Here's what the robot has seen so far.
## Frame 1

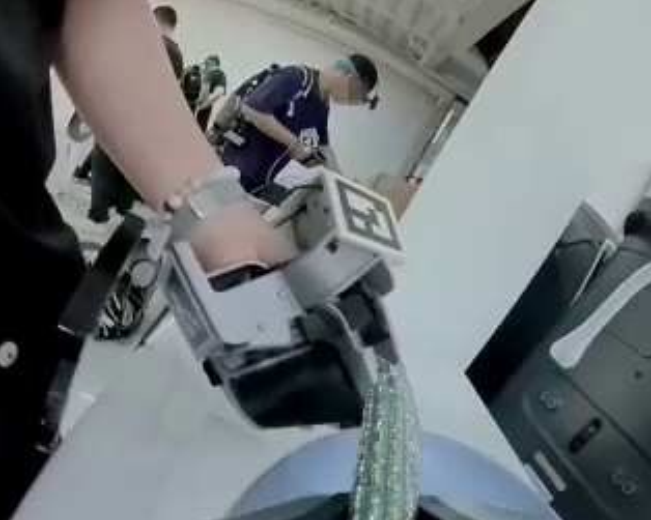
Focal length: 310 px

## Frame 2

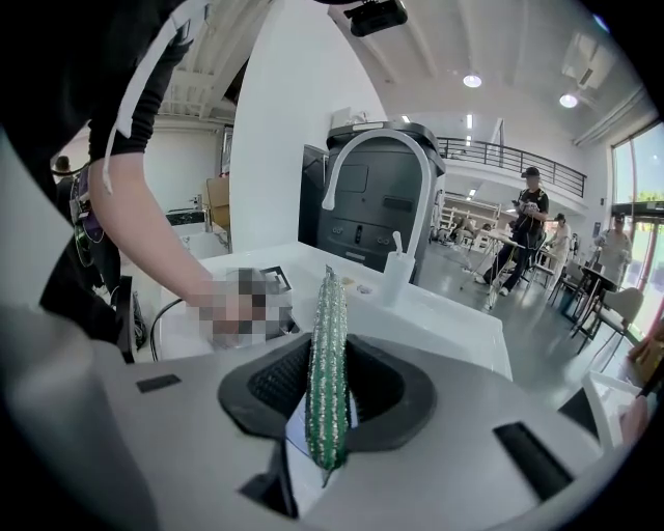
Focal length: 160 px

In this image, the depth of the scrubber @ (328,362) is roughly 8 cm.
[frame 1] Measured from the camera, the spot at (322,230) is 21 cm away.
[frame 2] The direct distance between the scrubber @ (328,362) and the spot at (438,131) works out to 656 cm.
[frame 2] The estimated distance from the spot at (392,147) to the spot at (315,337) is 71 cm.
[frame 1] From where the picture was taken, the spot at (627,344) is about 40 cm away.
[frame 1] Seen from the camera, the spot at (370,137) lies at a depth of 338 cm.
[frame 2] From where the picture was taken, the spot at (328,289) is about 12 cm away.
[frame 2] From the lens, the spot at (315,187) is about 101 cm away.
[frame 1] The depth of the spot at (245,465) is 21 cm.
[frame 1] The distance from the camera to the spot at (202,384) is 29 cm.
